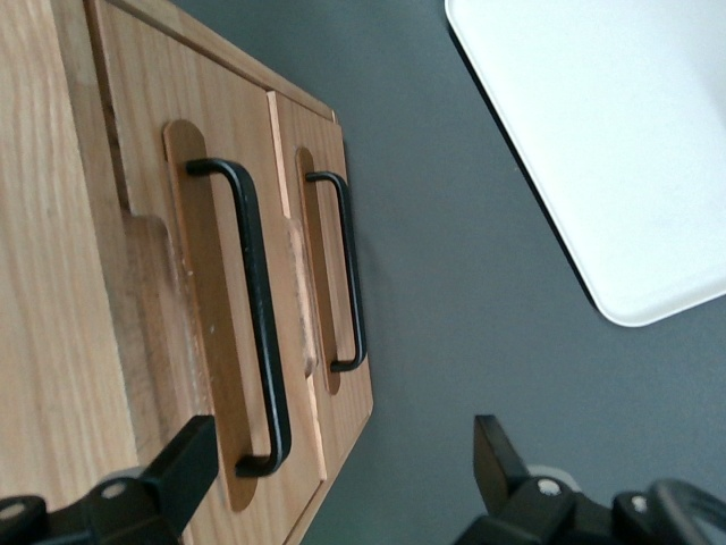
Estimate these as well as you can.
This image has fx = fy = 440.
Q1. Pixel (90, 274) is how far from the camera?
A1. About 0.169 metres.

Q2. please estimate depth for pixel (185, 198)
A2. It's roughly 0.212 metres from the lens.

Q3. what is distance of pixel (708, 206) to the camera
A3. Depth: 0.394 metres.

